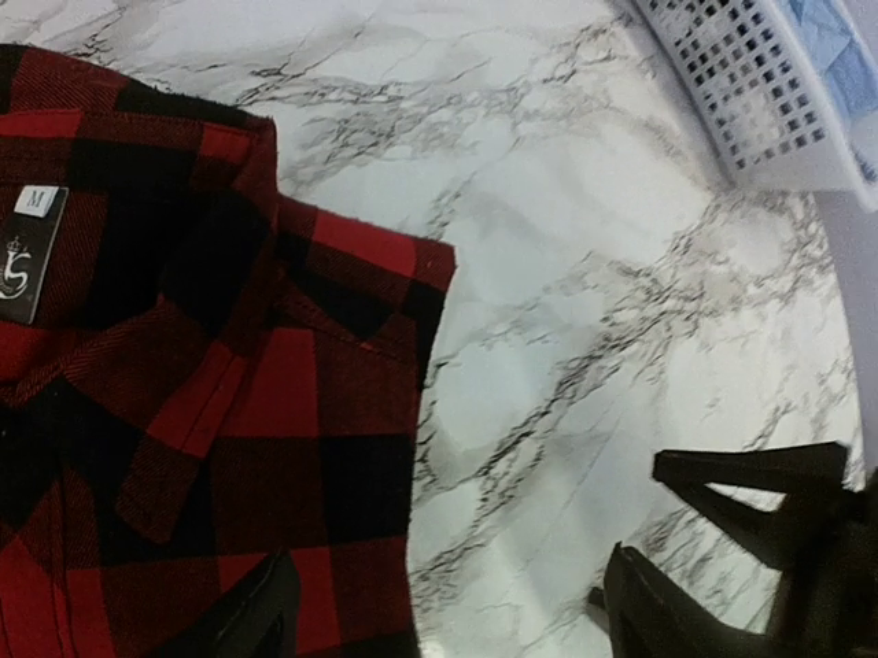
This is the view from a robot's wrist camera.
In your own frame, how far and which ways do you need to move to touch the white lattice basket near [736, 51]? Reply in plain English.

The gripper-frame move from the fingertips to the white lattice basket near [736, 51] is 17.0 centimetres to the right, 15.8 centimetres up and 19.3 centimetres forward.

Can you confirm the jaws are lined up with the cloth near [211, 380] to within 5 centimetres? Answer yes or no.

No.

Along the approach vector, what's the offset from the TCP to the cloth near [211, 380]? Reply in plain English.

The fingertips would draw level with the cloth near [211, 380] after a forward move of 4.7 centimetres.

